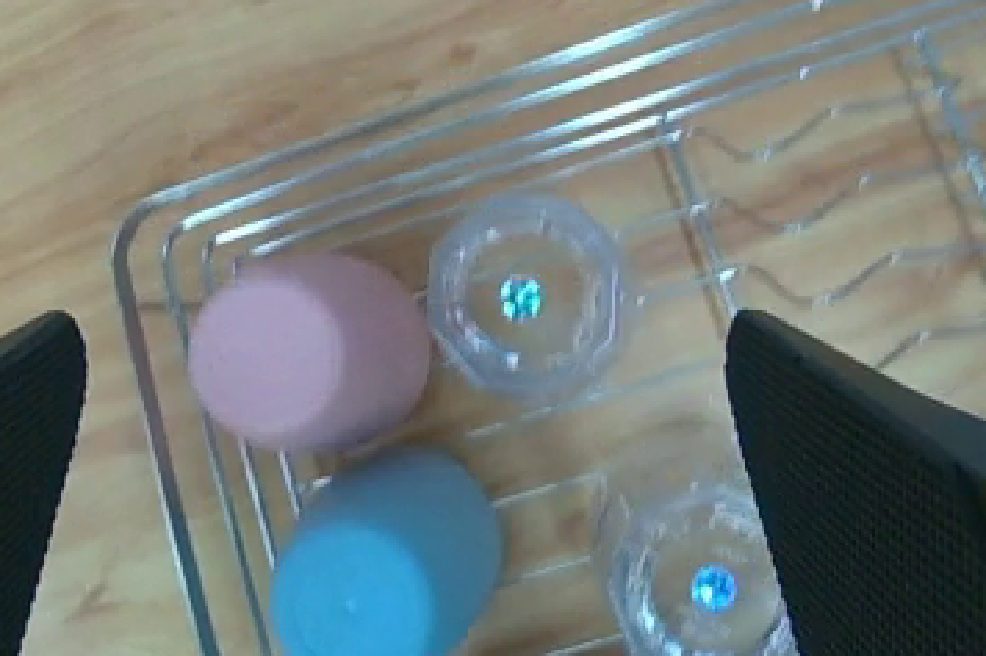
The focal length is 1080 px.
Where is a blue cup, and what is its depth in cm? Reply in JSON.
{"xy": [389, 560], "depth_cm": 32.7}
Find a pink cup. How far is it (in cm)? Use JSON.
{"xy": [308, 350], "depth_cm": 33.9}
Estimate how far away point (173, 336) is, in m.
0.484
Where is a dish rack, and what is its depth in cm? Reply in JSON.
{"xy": [918, 145], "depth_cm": 45.1}
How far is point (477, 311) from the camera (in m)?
0.353
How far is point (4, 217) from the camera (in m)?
0.504
